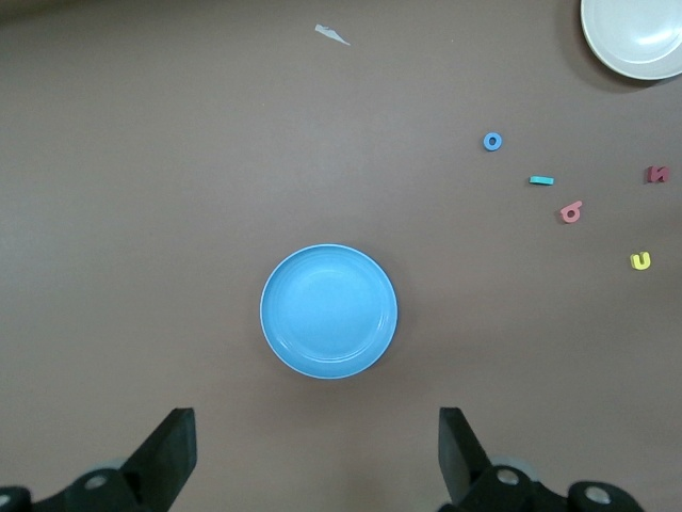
distance camera point (256,257)
No need to be exact. 0.61 m
From this vantage point, how far off is point (555,286)? No need to be exact. 0.61 m
Estimate depth: point (112,351). No need to be exact. 0.63 m
What distance separates point (257,84) from the camera? No need to be exact. 0.59 m
Compute the depth of point (595,417) in camera coordinates. No need to be exact. 0.63 m
what is distance between point (3,305) and point (257,84)
No need to be exact. 0.51 m
